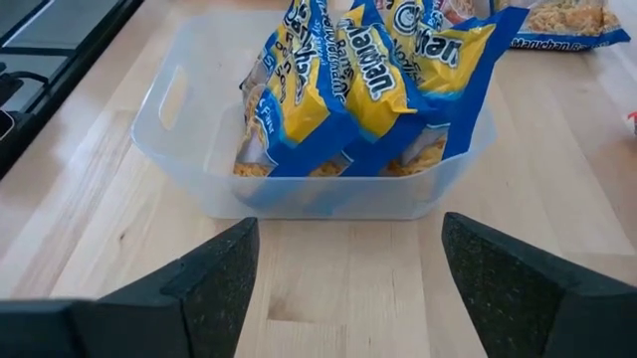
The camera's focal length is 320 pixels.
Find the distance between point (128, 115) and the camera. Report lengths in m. 0.295
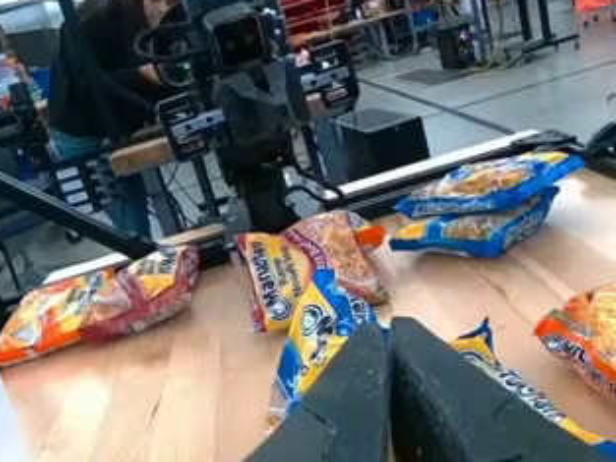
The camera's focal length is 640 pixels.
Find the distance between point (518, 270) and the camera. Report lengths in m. 0.536
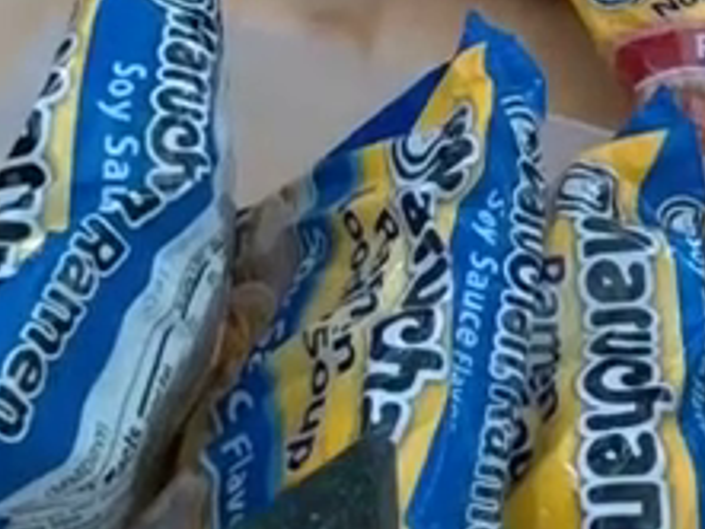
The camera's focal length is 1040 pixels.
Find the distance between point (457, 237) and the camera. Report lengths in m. 0.187
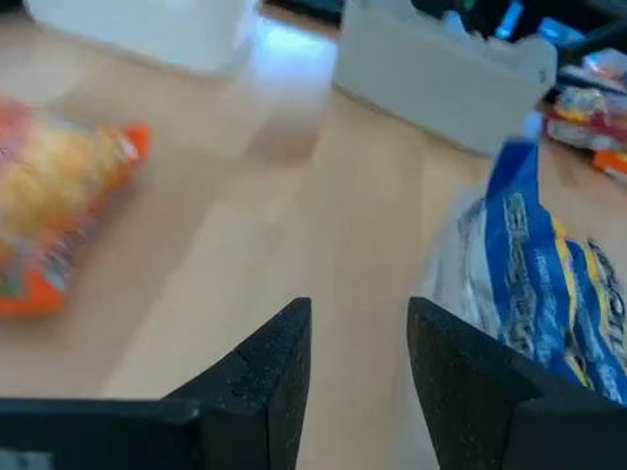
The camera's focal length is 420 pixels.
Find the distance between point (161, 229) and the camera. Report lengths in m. 0.254
